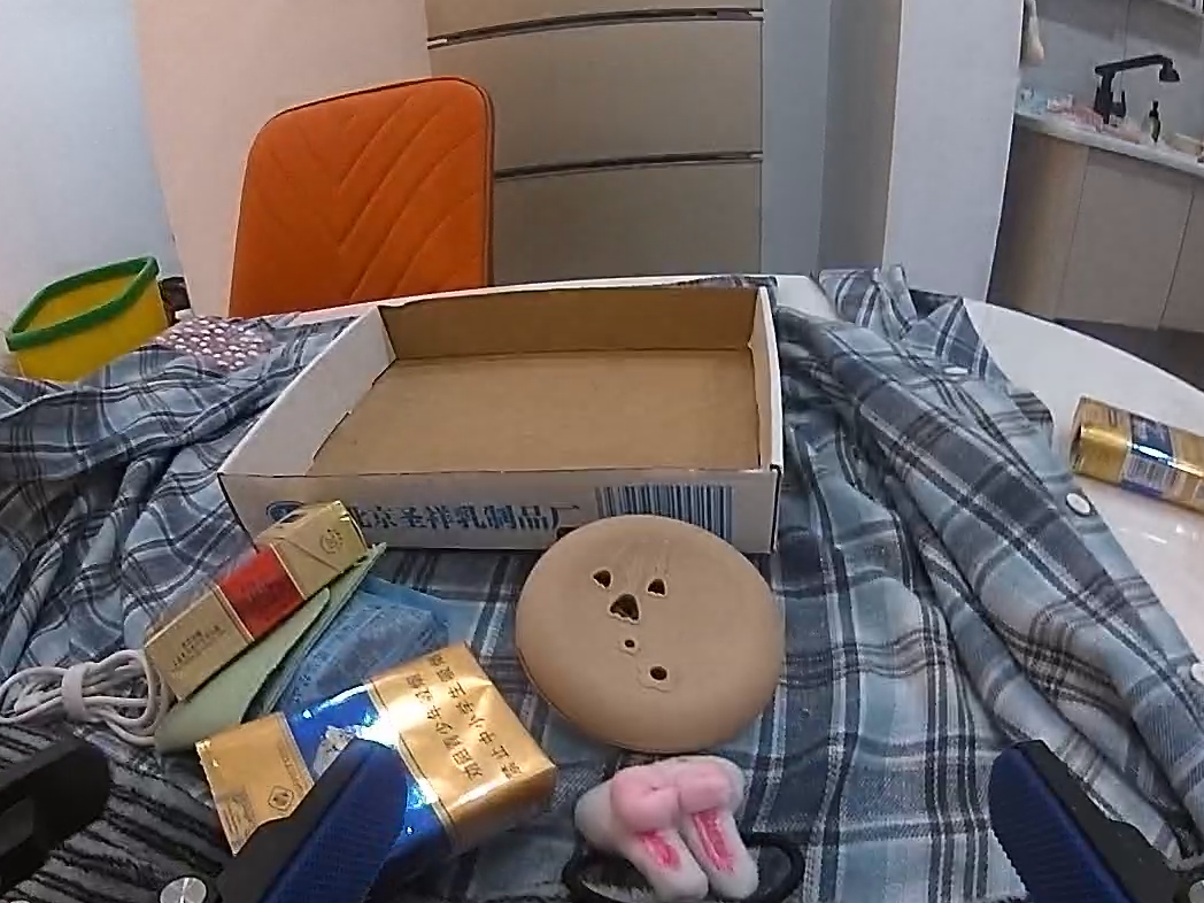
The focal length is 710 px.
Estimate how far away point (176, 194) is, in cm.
128.8
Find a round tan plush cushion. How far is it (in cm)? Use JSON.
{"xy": [643, 624], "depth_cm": 20.8}
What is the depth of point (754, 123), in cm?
98.0
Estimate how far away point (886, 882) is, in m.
0.17
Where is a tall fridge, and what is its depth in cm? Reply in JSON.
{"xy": [618, 26], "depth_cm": 85.6}
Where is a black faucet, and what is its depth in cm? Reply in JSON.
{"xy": [1110, 105], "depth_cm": 129.7}
